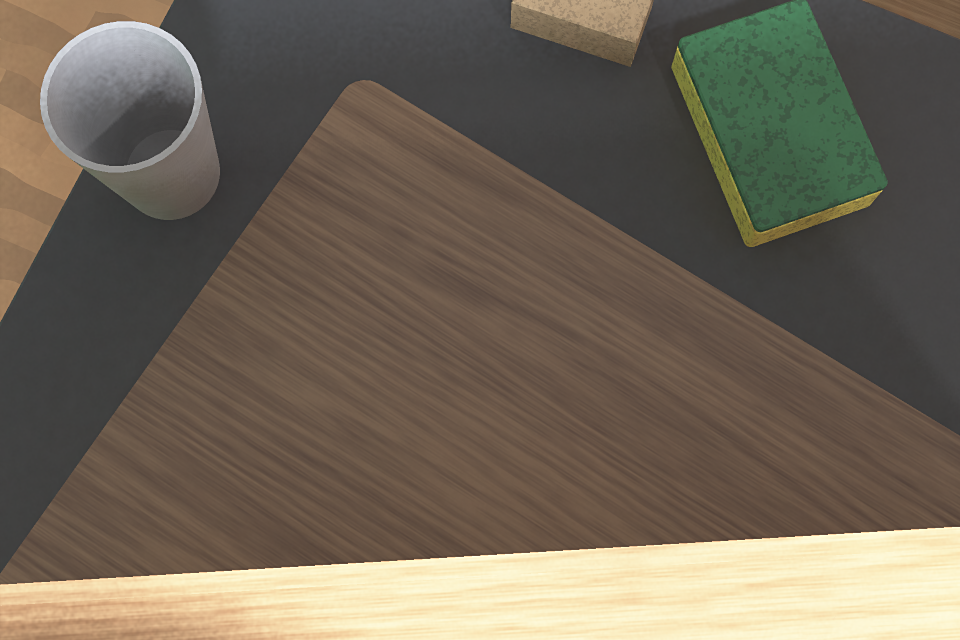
<question>how far away is the sponge at (777, 122) from the camera in this shot</question>
<answer>0.697 metres.</answer>
<question>What's the distance to point (152, 513) from the camera position?</question>
<answer>0.685 metres.</answer>
<question>What's the camera depth reading for the cup at (134, 117)?</question>
<answer>0.706 metres.</answer>
<question>Which is more close to camera, point (66, 27) or point (58, 593)?</question>
<answer>Point (58, 593).</answer>
<question>Tell which is farther away: point (154, 79) or point (66, 32).</question>
<answer>Point (66, 32).</answer>
<question>Report the depth value at point (458, 553).</question>
<answer>0.680 metres.</answer>
